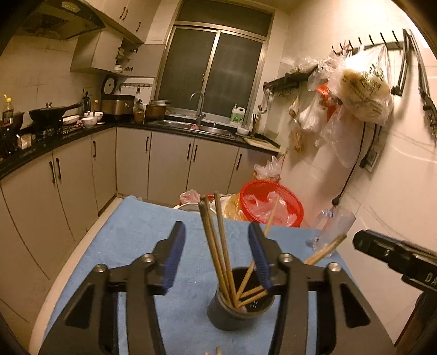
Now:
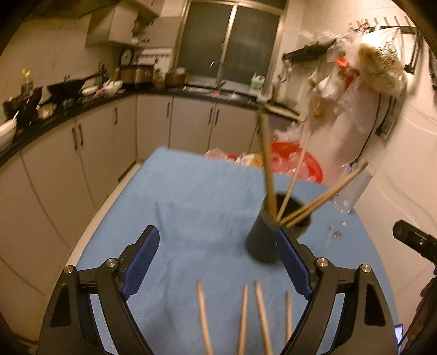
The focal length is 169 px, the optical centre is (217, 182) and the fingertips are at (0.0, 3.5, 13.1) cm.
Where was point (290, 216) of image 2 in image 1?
[250, 293]
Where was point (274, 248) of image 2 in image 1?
[236, 319]
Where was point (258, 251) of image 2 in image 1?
[219, 322]
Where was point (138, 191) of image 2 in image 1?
[101, 250]
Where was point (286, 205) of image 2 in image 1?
[248, 279]
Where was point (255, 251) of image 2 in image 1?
[216, 322]
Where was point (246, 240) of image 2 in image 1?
[208, 308]
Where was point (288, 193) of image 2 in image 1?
[251, 266]
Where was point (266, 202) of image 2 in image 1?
[222, 284]
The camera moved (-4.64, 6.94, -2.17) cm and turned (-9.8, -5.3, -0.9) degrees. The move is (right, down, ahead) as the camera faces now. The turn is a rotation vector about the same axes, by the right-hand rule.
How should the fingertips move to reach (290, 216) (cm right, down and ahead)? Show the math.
In image 1: (250, 293)
Lens distortion: too large to triangulate
Depth by eye ~ 24.4 cm
Right of the camera ~ 11.5 cm
Down from the camera ~ 5.5 cm
From the fingertips = (right, down, depth) - fingertips = (11.5, 5.5, 24.4) - (0.0, 3.5, 13.1) = (11.5, 2.0, 11.3) cm
Would closing now pinch that exact spot? no
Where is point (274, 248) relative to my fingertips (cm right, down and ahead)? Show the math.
In image 1: (236, 319)
Lens distortion: too large to triangulate
Depth by eye ~ 22.9 cm
Right of the camera ~ 8.5 cm
Down from the camera ~ 9.9 cm
From the fingertips = (right, down, depth) - fingertips = (8.5, 9.9, 22.9) - (0.0, 3.5, 13.1) = (8.5, 6.4, 9.8) cm
Would closing now pinch that exact spot? no
